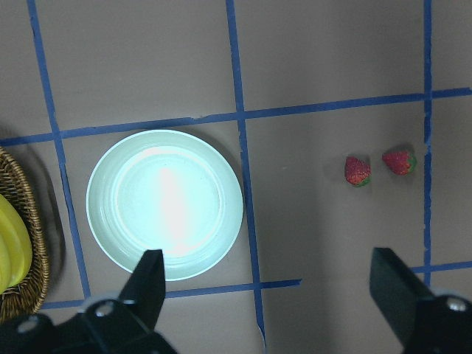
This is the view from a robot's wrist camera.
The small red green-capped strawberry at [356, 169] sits twelve inches from the gripper's fingertips.
